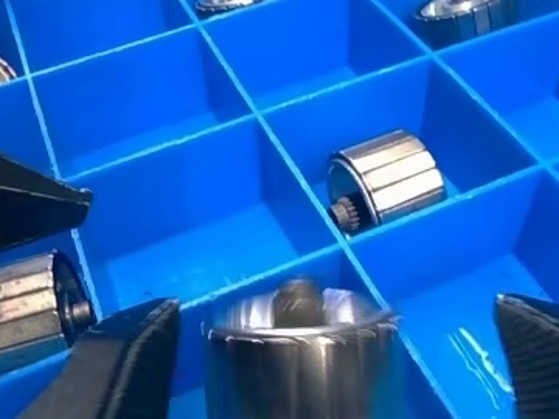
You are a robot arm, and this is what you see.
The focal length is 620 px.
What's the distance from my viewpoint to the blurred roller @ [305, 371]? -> Around 0.099 m.
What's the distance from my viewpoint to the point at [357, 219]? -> Around 0.172 m.
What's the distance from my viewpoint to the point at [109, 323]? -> Around 0.088 m.
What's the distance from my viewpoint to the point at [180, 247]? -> Around 0.186 m.
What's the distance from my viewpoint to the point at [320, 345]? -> Around 0.100 m.
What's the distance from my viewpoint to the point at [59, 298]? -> Around 0.143 m.
